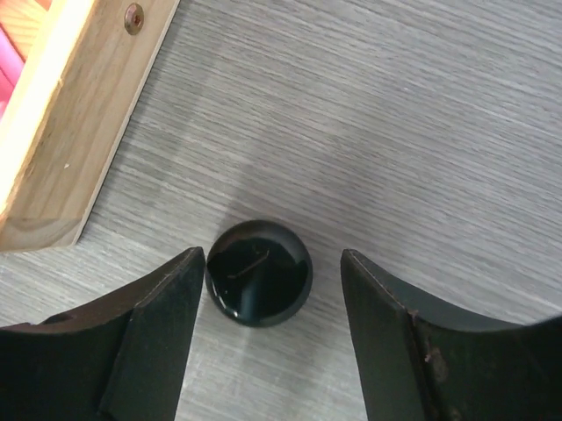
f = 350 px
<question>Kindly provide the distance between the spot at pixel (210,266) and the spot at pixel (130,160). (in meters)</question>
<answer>I'd say 0.069 meters.</answer>
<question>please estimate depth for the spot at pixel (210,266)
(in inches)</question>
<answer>Depth: 6.0 inches.</answer>
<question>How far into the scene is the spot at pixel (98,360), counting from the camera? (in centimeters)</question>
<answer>It's about 6.5 centimeters away.</answer>
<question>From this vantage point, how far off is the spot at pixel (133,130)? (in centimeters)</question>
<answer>Looks like 17.1 centimeters.</answer>
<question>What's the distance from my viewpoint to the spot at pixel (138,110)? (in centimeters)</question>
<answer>17.1 centimeters from the camera.</answer>
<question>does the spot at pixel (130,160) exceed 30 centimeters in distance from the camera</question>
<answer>no</answer>
